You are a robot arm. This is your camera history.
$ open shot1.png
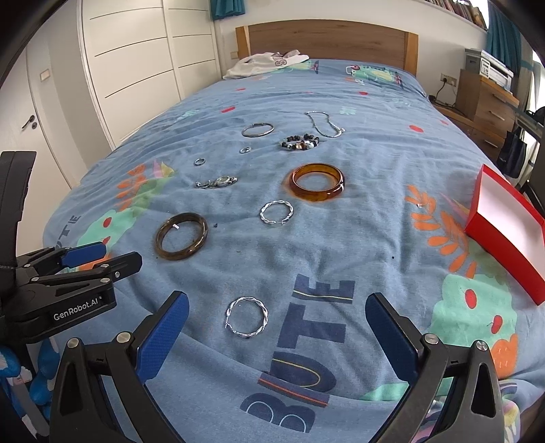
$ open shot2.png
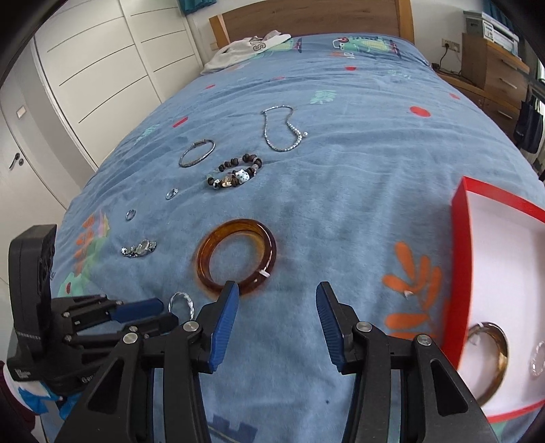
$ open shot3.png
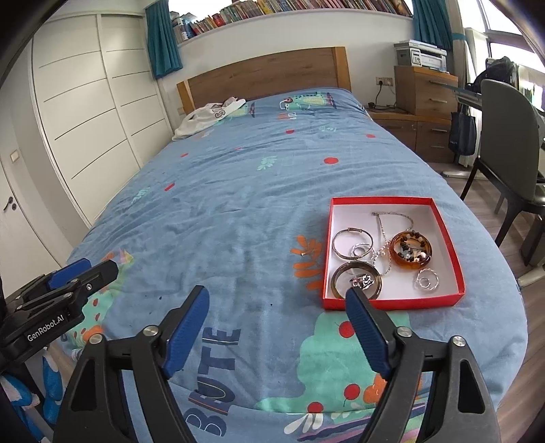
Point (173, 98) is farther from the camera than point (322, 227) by 125 cm.
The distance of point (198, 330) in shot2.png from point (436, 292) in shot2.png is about 16 cm.
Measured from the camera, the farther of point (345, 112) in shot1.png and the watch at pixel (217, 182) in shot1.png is point (345, 112) in shot1.png.
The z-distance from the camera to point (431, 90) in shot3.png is 102 cm.
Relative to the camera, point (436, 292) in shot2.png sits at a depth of 12 cm.
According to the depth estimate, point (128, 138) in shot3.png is 125 cm from the camera.
